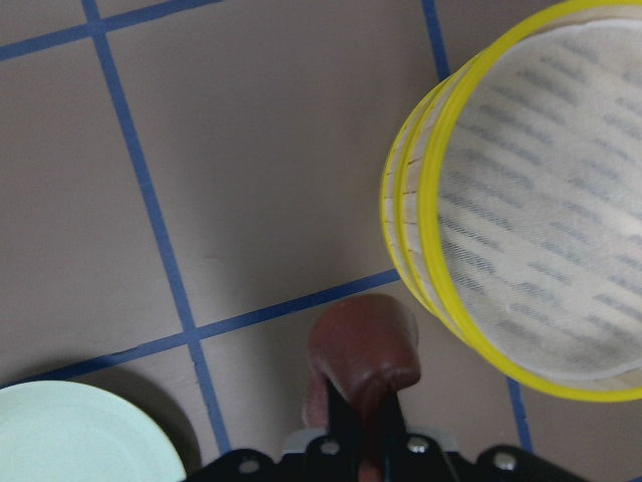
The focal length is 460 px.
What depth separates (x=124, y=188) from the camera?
35.0 centimetres

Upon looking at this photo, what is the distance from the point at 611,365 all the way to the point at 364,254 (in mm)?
181

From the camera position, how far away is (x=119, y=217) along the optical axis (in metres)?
0.35

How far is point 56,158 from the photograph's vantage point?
1.130ft

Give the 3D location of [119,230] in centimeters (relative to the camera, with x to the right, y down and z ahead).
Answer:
(-15.6, -0.7, 35.2)

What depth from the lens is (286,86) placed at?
1.154ft

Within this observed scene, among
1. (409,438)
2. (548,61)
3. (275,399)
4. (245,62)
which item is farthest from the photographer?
(275,399)

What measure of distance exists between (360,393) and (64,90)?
0.32 metres

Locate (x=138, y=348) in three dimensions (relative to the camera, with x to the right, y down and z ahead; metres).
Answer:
(-0.145, 0.085, 0.361)

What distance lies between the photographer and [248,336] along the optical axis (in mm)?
366

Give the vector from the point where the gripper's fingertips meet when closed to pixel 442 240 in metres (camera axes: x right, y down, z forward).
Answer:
(0.059, -0.058, 0.121)

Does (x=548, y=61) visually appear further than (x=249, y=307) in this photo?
No

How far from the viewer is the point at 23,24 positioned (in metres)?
0.34

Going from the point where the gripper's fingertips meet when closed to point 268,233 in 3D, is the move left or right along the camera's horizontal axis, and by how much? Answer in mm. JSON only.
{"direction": "left", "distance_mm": 56}

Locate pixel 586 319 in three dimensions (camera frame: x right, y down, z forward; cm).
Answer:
(16.6, 5.1, 29.4)

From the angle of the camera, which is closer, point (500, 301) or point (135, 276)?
point (500, 301)

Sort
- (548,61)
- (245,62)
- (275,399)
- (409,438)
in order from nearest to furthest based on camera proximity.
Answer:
(409,438) < (548,61) < (245,62) < (275,399)

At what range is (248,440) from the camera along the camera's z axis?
0.37m

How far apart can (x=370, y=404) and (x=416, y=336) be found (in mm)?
39

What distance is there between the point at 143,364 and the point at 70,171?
0.514 feet

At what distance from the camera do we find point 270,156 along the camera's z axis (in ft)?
1.17

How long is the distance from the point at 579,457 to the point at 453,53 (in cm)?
35.4

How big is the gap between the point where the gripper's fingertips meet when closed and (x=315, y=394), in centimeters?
1.7

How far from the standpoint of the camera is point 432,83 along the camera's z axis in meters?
0.36

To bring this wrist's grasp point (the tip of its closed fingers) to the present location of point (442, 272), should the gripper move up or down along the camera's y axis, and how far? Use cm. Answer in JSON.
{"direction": "up", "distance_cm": 4.1}

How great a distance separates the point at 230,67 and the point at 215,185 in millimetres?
88

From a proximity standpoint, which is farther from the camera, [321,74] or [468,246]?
[321,74]
